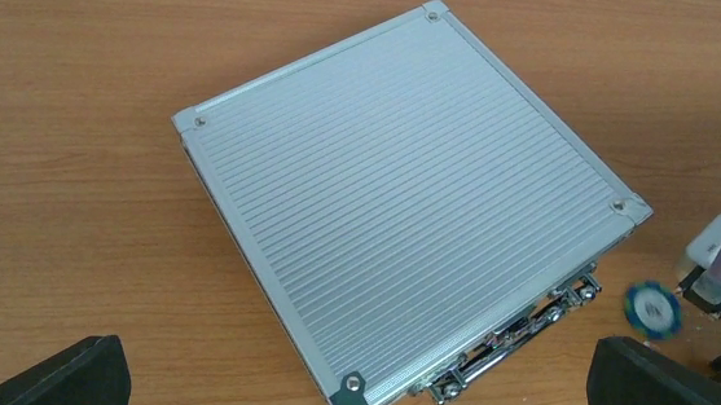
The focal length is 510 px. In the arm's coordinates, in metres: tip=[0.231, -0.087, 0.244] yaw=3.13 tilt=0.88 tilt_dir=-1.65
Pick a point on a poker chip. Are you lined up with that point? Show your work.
Poker chip: at (651, 307)
Going straight down, the gripper lands at: (330, 401)
Gap right in the image ≈ 0.222 m
Gap up in the image ≈ 0.065 m
Image right, in the arm's axes = (cos(yaw), sin(yaw)) = (cos(3.13), sin(3.13)) = (-1.000, 0.012)
Image up, in the arm's axes = (-sin(yaw), cos(yaw)) = (-0.012, -1.000)
Move = gap right · image right + gap up · image up = 0.222 · (-1.000, 0.012) + 0.065 · (-0.012, -1.000) = (-0.223, -0.062) m
Target = tip + move = (0.231, -0.087) + (-0.223, -0.062) = (0.008, -0.149) m
Distance to move = √((-0.223)² + (-0.062)²) = 0.231 m
Lined up (within 0.02 m)? 0.231 ≥ 0.02, so no
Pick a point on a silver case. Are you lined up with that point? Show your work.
Silver case: at (401, 193)
Going straight down, the gripper lands at: (330, 401)
Gap right in the image ≈ 0.038 m
Gap up in the image ≈ 0.109 m
Image right, in the arm's axes = (cos(yaw), sin(yaw)) = (cos(3.13), sin(3.13)) = (-1.000, 0.012)
Image up, in the arm's axes = (-sin(yaw), cos(yaw)) = (-0.012, -1.000)
Move = gap right · image right + gap up · image up = 0.038 · (-1.000, 0.012) + 0.109 · (-0.012, -1.000) = (-0.039, -0.109) m
Target = tip + move = (0.231, -0.087) + (-0.039, -0.109) = (0.192, -0.196) m
Distance to move = √((-0.039)² + (-0.109)²) = 0.116 m
Lined up (within 0.02 m)? 0.116 ≥ 0.02, so no
